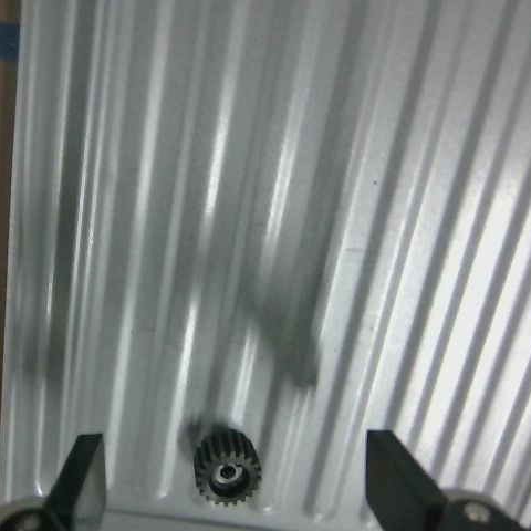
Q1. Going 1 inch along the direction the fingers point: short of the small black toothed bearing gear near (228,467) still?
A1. nope

